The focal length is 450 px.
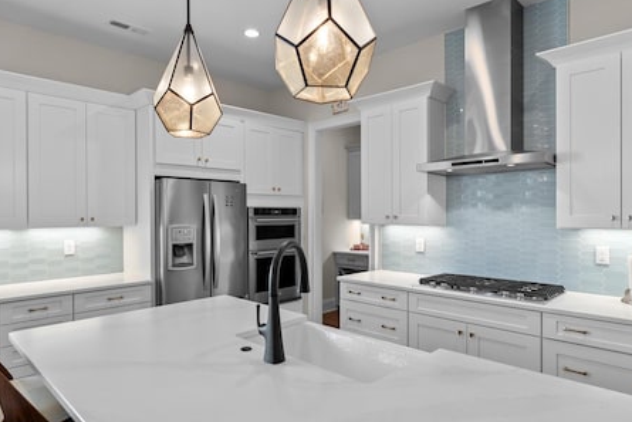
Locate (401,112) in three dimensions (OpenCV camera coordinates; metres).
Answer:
(0.69, -0.79, 3.66)

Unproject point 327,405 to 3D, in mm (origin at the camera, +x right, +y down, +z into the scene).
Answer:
(29, 523, 1202)

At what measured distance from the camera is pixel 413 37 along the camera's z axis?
151 inches

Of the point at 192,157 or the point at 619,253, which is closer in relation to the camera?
the point at 619,253

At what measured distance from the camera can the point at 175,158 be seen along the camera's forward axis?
146 inches

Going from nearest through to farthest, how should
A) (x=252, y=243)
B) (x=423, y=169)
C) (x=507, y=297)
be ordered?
1. (x=507, y=297)
2. (x=423, y=169)
3. (x=252, y=243)

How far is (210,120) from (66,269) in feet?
7.96

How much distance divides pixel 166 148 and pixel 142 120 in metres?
0.32

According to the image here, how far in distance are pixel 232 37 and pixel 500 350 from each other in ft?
10.2

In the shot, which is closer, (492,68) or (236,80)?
(492,68)

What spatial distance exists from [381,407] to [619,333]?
1.83 metres

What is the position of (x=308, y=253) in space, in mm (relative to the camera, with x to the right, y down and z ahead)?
(-83, 458, 4813)

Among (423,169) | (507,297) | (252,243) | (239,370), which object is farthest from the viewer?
(252,243)

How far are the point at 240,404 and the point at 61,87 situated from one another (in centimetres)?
306

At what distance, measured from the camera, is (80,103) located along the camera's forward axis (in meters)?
3.45

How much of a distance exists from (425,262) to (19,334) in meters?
2.95

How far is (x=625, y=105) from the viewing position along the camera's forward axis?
102 inches

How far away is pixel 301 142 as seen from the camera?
4.81m

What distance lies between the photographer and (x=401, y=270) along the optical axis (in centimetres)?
402

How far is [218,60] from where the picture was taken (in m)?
4.29

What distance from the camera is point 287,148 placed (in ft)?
15.3

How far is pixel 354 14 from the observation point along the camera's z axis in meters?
1.32
